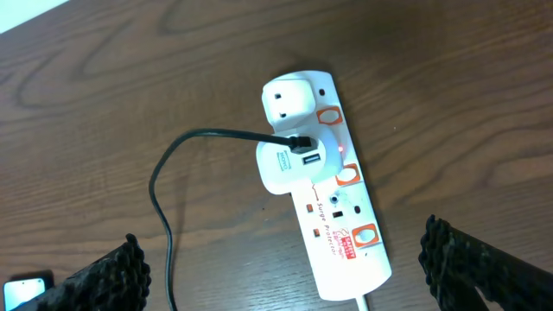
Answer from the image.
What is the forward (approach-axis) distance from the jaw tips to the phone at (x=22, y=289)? 17.6 cm
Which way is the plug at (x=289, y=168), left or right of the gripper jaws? Right
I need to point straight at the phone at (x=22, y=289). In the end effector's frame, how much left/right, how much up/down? Left: 32.1 cm and down: 23.2 cm
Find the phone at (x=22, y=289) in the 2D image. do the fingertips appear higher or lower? Higher
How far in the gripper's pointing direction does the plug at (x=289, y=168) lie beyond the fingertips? 13.2 cm
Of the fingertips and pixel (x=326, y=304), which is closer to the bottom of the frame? Pixel (x=326, y=304)
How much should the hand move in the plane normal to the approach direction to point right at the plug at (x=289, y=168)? Right: 1.2 cm and down: 3.4 cm
